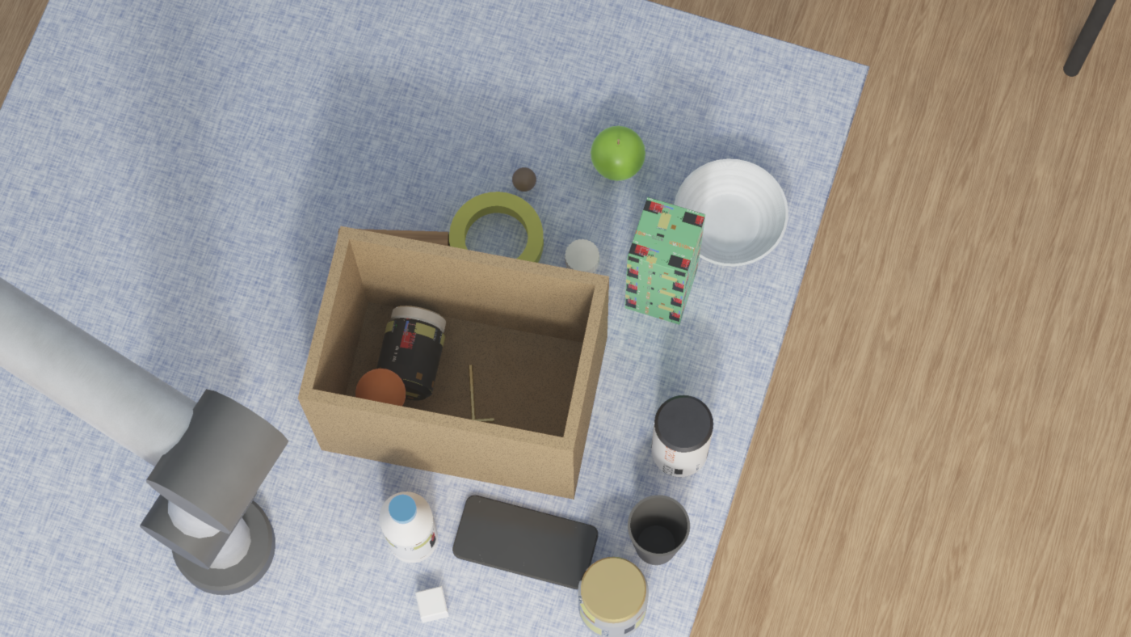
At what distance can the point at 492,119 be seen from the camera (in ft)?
8.75

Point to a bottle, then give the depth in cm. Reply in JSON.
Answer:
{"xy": [409, 526], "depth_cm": 238.0}

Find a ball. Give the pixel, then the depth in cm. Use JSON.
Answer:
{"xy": [523, 179], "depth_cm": 261.1}

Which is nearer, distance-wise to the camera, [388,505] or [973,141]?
[388,505]

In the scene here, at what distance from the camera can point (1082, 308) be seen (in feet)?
11.66

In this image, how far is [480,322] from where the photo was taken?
2.58m

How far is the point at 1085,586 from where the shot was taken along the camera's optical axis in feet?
11.20

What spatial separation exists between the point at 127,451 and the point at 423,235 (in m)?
0.43

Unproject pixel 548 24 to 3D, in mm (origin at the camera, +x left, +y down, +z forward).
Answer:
(22, -364, 2705)

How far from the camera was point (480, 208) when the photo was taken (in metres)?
2.60

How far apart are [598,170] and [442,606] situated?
0.56 m

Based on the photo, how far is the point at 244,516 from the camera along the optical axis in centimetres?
247.9

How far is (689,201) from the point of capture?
2.61m

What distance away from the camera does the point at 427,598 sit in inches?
96.58

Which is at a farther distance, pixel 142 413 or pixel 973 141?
pixel 973 141

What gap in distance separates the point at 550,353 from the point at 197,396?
0.42 m

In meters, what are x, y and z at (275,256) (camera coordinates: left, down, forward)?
(0.347, -0.074, 2.614)

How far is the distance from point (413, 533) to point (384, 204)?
448 millimetres

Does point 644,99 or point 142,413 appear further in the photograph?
point 644,99
